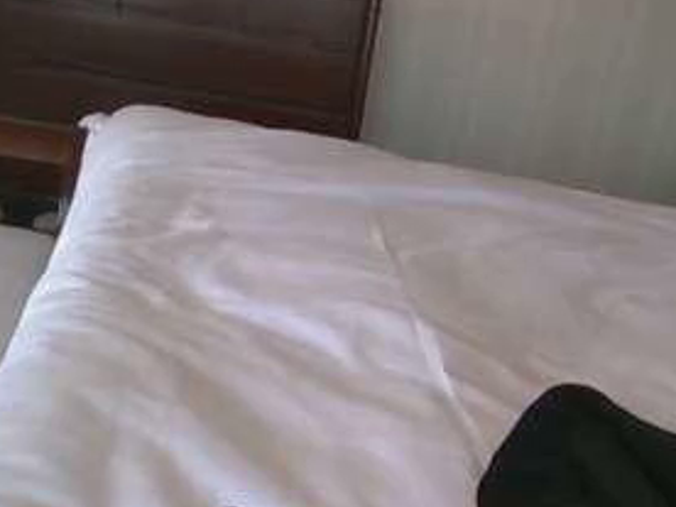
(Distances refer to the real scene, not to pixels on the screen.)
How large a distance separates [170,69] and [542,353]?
2.337 metres

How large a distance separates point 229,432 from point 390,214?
0.572m

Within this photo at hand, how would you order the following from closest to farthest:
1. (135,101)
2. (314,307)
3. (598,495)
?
1. (598,495)
2. (314,307)
3. (135,101)

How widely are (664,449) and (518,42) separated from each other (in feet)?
10.331

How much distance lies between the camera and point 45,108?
9.593ft

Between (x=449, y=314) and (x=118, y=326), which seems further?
(x=449, y=314)

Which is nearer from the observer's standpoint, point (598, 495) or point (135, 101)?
point (598, 495)

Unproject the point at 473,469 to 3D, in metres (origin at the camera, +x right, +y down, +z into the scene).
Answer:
(0.078, 0.124, 0.543)

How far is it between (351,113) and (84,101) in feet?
2.597

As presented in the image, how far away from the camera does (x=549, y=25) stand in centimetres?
349.3

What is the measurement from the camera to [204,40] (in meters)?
2.908

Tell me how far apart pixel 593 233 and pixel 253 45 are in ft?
6.261

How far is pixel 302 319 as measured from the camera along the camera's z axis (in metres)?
0.761

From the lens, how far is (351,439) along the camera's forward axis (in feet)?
1.876

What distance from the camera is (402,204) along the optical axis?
1.170m

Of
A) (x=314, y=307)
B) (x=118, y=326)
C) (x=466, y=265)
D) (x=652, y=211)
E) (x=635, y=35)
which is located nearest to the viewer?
(x=118, y=326)

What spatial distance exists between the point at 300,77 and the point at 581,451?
254.5 cm

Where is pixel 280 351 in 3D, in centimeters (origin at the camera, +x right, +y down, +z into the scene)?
(-4.1, 7.2, 70.6)

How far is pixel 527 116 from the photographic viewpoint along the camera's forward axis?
357.9 cm

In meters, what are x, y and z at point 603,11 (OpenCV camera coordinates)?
(0.969, -0.880, 3.497)

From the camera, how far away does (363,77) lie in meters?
2.993

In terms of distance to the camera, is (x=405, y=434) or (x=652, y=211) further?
(x=652, y=211)

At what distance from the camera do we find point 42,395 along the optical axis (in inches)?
22.67
